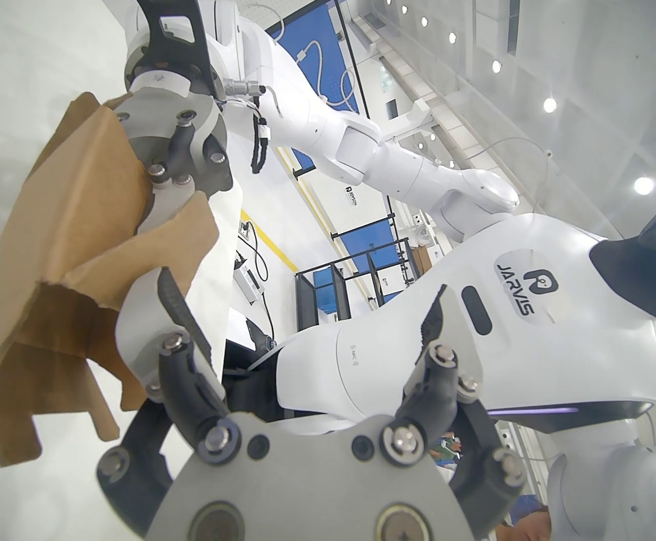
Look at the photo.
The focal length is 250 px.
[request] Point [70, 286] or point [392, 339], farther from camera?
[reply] point [392, 339]
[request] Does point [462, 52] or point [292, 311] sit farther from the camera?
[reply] point [462, 52]
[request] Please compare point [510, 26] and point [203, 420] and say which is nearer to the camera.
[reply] point [203, 420]
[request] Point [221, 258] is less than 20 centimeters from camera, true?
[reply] no
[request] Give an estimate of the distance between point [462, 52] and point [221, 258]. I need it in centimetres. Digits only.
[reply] 570.9
